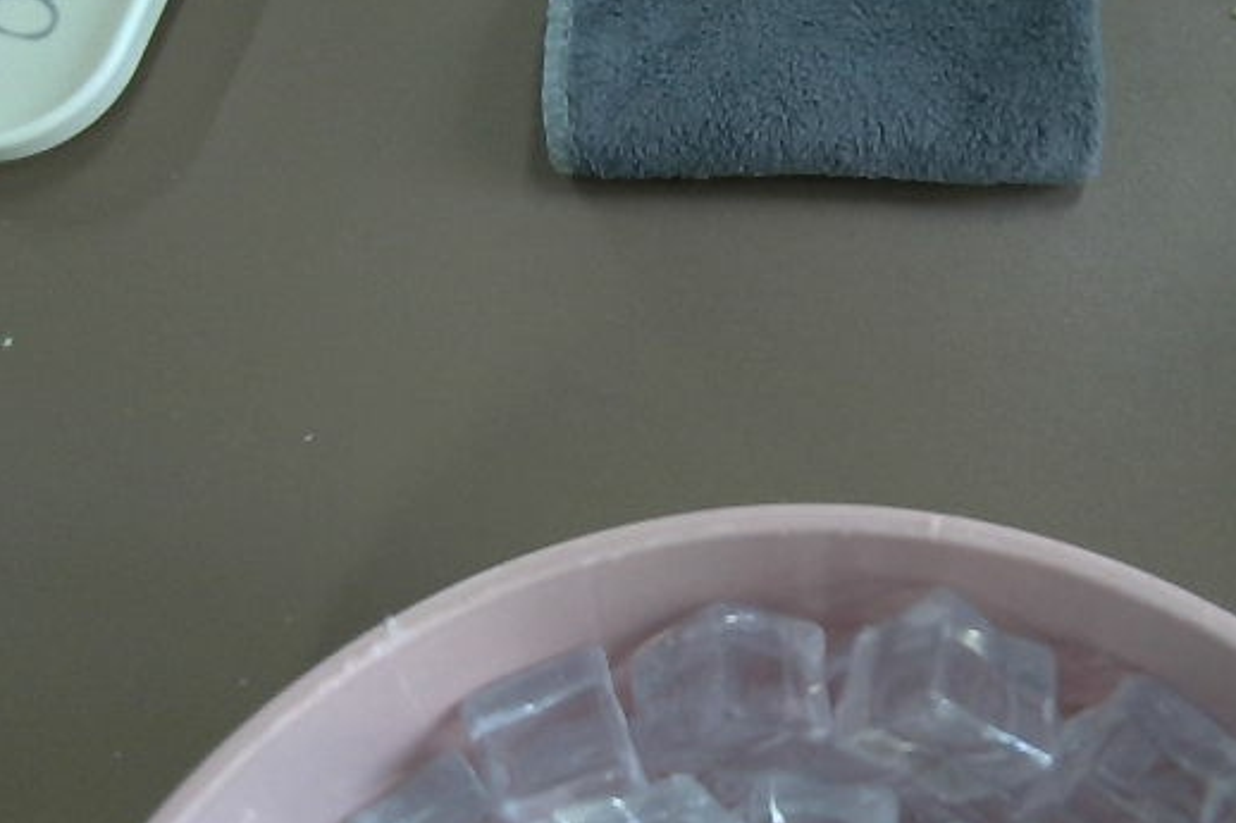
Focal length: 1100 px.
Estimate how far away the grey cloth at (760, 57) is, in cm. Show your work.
Actual size ~ 12.1 cm
Opposite edges: (547, 57), (1098, 57)
Size in pixels = 1098 - 547 = 551 px
Distance from the camera = focal length * actual size / size in pixels = 1100 * 12.1 / 551 = 24.2 cm
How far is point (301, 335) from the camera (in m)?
0.250
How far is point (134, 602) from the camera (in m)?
0.239
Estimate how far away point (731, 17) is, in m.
0.250
